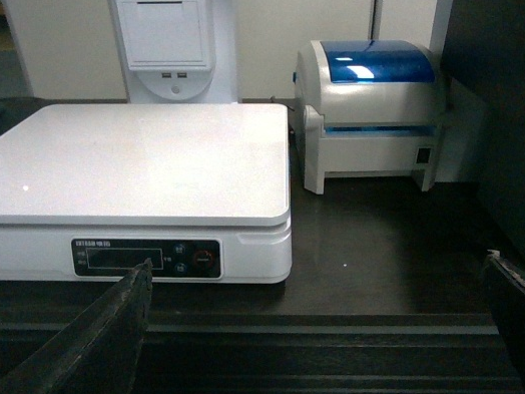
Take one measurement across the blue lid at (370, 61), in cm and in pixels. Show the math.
Actual size ≈ 12.0 cm
Opposite edges: (329, 62), (428, 60)
Apparent size = √((428 - 329)² + (62 - 60)²) = 99 px
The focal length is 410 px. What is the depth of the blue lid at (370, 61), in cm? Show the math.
Distance = focal length × actual size / apparent size = 410 × 12.0 / 99 = 49.7 cm
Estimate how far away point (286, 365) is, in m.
0.39
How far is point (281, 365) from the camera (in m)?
0.39
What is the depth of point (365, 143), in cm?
50.1
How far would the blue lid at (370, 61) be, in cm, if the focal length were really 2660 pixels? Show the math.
Distance = focal length × actual size / apparent size = 2660 × 12.0 / 99 = 322.4 cm
